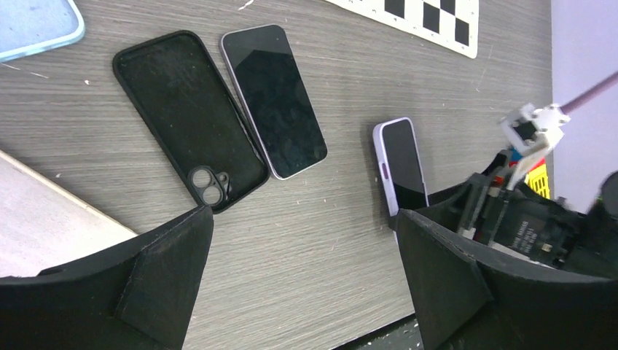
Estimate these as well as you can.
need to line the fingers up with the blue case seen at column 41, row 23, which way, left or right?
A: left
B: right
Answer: A
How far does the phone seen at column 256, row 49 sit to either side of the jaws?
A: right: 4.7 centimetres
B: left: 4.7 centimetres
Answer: B
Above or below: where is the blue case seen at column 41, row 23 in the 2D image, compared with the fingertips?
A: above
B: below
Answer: A
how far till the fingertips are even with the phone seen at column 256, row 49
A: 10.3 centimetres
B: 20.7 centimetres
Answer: B
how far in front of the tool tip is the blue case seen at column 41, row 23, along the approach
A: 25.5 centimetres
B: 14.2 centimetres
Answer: B
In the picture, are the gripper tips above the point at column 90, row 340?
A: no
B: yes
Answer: B
